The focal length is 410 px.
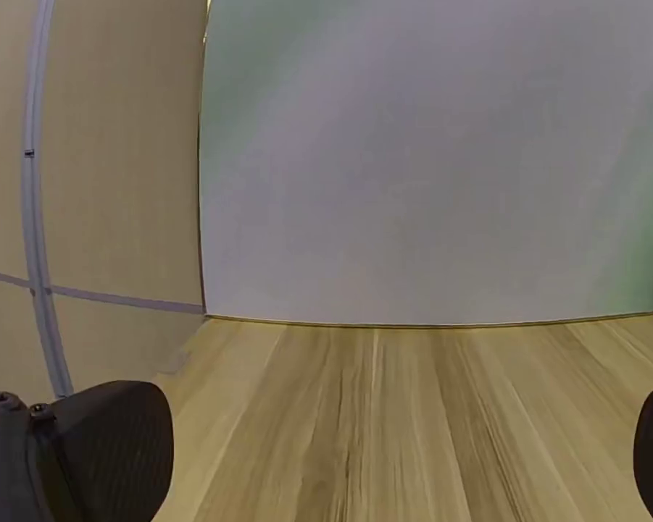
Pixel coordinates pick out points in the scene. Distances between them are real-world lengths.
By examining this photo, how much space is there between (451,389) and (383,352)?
12.5cm

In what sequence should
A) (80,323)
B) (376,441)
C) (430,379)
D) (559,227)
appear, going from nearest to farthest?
1. (376,441)
2. (430,379)
3. (559,227)
4. (80,323)

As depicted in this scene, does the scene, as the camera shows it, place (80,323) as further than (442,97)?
Yes

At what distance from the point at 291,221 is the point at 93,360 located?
1.731 feet

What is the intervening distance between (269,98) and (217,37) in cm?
13.6

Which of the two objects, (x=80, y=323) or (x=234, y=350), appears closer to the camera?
(x=234, y=350)

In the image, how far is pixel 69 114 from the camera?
648 mm

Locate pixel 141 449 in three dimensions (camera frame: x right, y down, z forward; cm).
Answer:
(-4.2, 4.3, 8.3)

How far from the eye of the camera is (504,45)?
50.6cm

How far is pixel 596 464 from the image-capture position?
1.007ft

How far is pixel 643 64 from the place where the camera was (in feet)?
1.537

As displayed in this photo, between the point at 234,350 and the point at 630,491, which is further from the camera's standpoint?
the point at 234,350

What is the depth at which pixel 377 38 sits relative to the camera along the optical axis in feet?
1.749

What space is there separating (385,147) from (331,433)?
387 millimetres

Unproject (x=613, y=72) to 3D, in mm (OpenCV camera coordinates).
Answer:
(442, -284, 484)

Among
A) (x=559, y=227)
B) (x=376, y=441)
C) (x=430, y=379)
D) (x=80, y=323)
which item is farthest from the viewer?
(x=80, y=323)

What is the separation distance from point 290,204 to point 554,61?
0.459m

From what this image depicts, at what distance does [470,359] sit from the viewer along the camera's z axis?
533mm

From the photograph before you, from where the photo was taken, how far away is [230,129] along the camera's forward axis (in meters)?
0.600

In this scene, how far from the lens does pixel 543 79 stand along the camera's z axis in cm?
50.9

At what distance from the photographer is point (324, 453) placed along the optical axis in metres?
0.382

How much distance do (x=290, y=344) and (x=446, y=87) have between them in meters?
0.437

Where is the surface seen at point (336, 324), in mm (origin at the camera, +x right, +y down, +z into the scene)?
(14, 101, 651)
